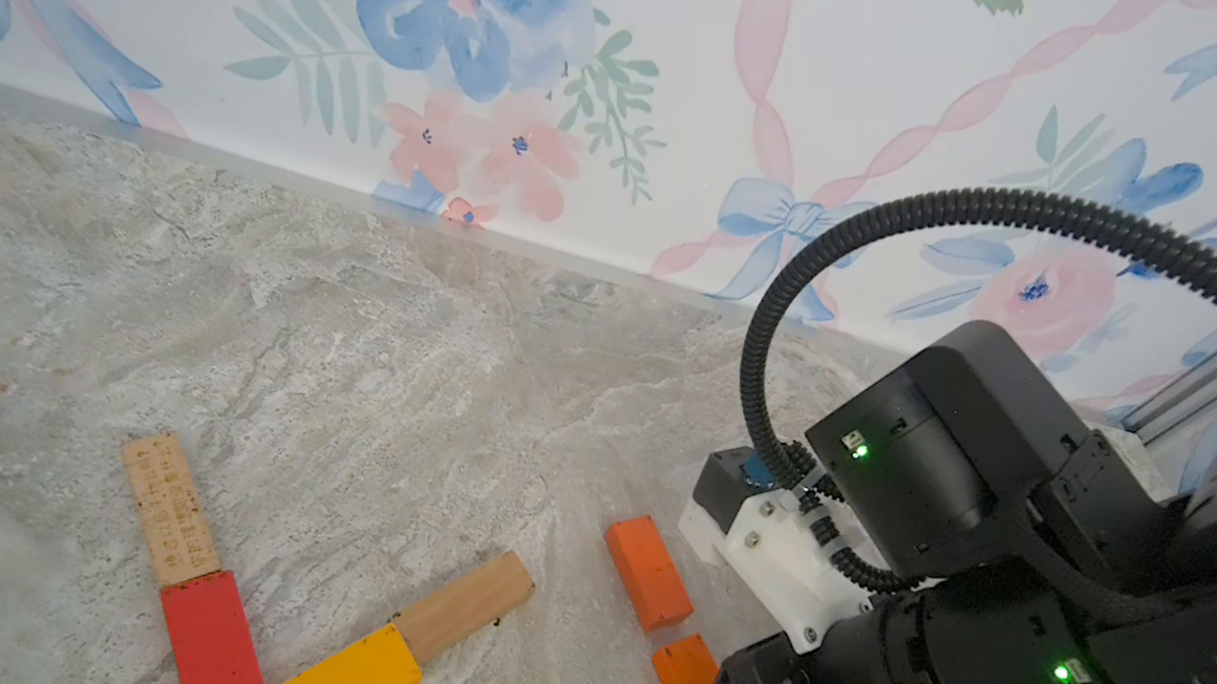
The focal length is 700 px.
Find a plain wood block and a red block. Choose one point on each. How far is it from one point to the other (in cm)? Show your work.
Plain wood block: at (493, 591), depth ≈ 36.4 cm
Red block: at (199, 604), depth ≈ 30.7 cm
Offset across the image ≈ 12.1 cm
Depth offset = 36.4 - 30.7 = 5.7 cm
Straight-line distance = √(offset across the image² + depth offset²) = √(12.1² + 5.7²) = 13.4 cm
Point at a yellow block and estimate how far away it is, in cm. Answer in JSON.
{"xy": [367, 674], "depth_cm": 31.6}
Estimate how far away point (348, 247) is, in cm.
47.9
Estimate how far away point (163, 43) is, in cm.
45.9
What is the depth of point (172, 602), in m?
0.304
